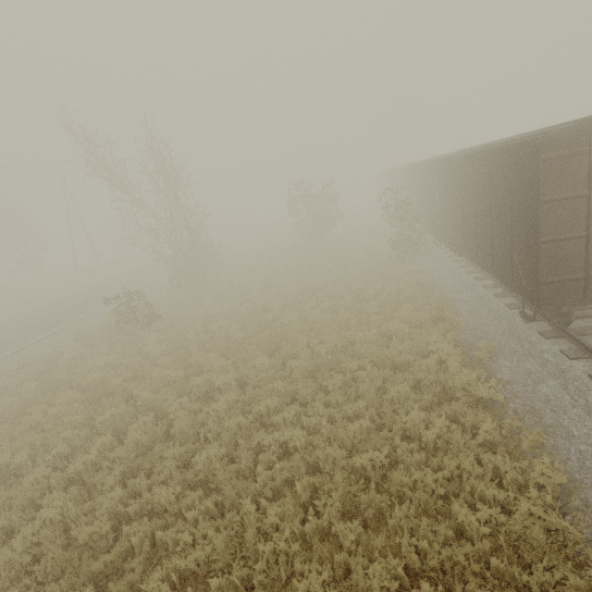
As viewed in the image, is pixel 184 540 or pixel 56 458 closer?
pixel 184 540

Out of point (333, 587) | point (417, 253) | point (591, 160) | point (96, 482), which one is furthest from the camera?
point (417, 253)

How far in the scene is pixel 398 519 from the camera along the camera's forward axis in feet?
17.8

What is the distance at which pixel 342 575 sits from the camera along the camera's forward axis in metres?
5.05

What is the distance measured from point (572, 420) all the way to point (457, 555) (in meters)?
3.47

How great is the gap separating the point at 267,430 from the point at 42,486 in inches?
187

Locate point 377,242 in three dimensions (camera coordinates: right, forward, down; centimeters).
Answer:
(626, 2618, -416)

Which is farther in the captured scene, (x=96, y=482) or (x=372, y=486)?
(x=96, y=482)

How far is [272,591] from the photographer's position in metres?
5.13

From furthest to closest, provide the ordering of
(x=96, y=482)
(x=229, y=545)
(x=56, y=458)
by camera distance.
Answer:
(x=56, y=458) > (x=96, y=482) > (x=229, y=545)

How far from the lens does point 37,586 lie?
5.94 meters

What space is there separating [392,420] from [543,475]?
9.27ft

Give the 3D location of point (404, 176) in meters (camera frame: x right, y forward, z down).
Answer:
(8.03, 24.93, -8.82)

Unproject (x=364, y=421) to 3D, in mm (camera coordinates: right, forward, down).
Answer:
(1432, 7271, 2597)

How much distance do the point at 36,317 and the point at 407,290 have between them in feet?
73.7

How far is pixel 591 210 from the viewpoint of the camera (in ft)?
22.1

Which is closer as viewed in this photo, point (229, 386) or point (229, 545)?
point (229, 545)

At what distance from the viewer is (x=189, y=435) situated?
8425 mm

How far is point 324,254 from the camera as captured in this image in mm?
25314

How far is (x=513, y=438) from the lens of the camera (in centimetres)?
642

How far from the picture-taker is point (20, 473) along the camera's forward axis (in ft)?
29.2
